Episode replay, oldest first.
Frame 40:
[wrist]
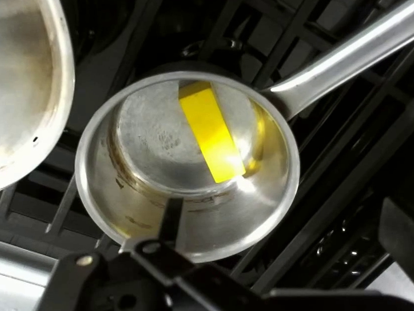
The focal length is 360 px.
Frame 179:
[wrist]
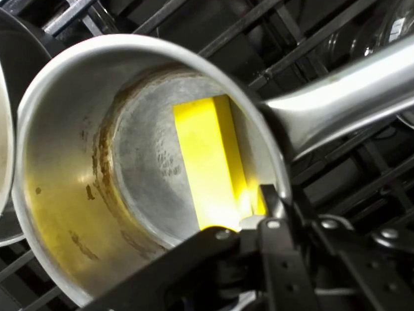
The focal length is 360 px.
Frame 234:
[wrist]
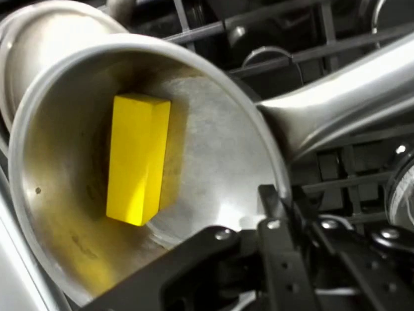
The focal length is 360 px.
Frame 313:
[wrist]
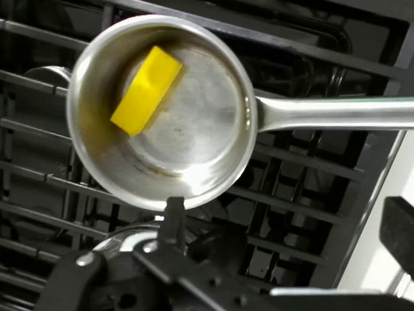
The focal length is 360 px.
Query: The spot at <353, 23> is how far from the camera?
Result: about 35.3 cm
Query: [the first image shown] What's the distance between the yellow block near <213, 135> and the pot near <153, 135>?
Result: about 5.8 cm
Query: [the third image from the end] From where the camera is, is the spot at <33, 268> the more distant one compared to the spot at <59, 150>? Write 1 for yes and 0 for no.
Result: 1
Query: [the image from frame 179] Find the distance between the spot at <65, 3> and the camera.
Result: about 35.1 cm
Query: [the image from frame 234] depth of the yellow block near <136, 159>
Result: about 21.9 cm
